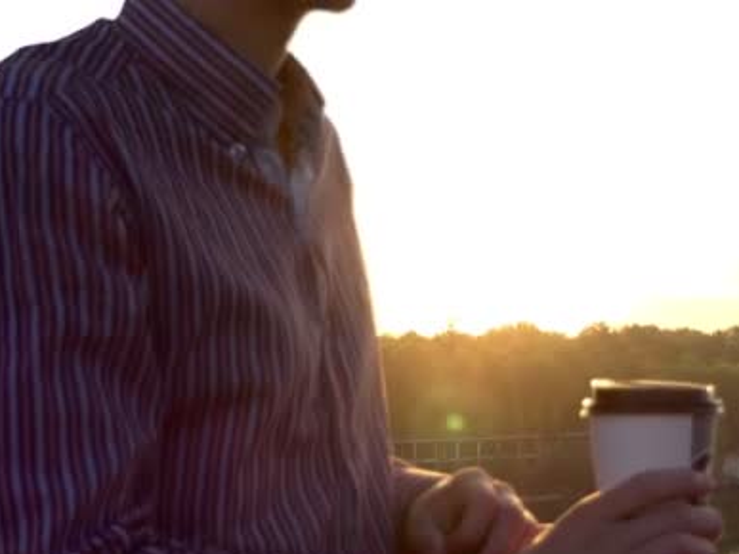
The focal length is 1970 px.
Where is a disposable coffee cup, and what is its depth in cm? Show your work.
Position in the image: (650, 426)
Edges: (591, 434), (718, 419)
Apparent span = √((718 - 591)² + (434 - 419)²) = 128 px
Real span ≈ 8.6 cm
Distance from the camera = focal length · real span / apparent span = 1970 · 8.6 / 128 = 132.4 cm
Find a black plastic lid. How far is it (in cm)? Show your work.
Position in the image: (650, 398)
Edges: (583, 400), (718, 398)
Apparent span = √((718 - 583)² + (400 - 398)²) = 135 px
Real span ≈ 9.1 cm
Distance from the camera = focal length · real span / apparent span = 1970 · 9.1 / 135 = 132.8 cm
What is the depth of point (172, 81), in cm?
144.7
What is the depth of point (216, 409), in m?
1.354
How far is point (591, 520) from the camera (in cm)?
127.7
